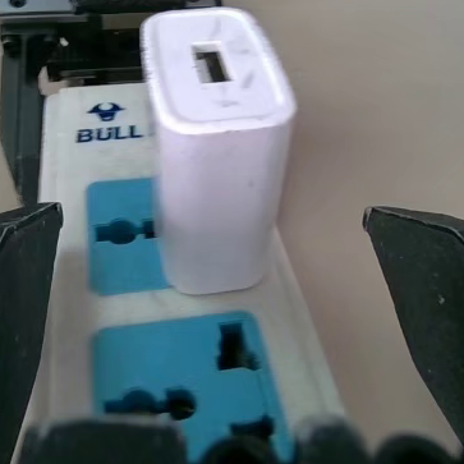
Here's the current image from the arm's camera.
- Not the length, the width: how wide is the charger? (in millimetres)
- To grasp the charger, the gripper must open about 25 mm.
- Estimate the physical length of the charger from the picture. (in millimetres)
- Lengthwise, the charger comes in at around 65 mm.
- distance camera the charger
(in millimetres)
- The distance between the lens and the charger is 93 mm.
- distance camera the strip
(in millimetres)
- Along the camera's viewing axis, the strip is 100 mm out.
